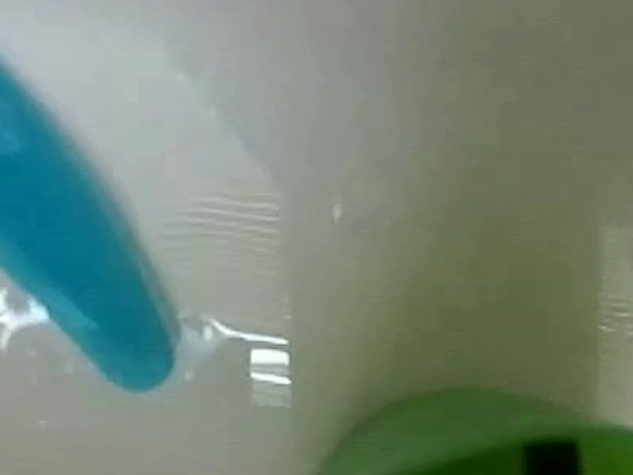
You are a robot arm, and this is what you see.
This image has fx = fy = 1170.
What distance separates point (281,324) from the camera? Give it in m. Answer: Maybe 0.199 metres.
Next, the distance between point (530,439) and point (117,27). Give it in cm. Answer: Approximately 8.6 centimetres.
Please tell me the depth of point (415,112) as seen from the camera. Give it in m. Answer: Estimated at 0.185 metres.
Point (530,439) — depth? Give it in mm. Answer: Roughly 153 millimetres.
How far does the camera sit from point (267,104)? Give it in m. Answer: 0.185 metres.
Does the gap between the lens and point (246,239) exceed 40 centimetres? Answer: No
